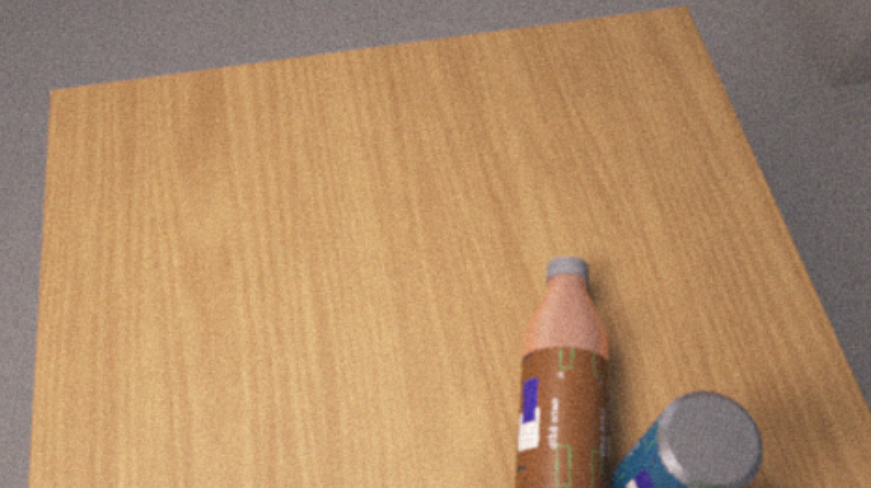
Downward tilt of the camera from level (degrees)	60°
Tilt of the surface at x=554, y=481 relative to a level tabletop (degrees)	14°
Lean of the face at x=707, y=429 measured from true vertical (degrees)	90°
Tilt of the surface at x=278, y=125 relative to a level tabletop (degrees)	0°
